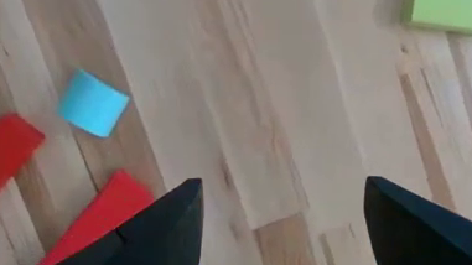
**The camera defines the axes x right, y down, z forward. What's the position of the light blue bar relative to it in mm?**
(-96, -13, 243)

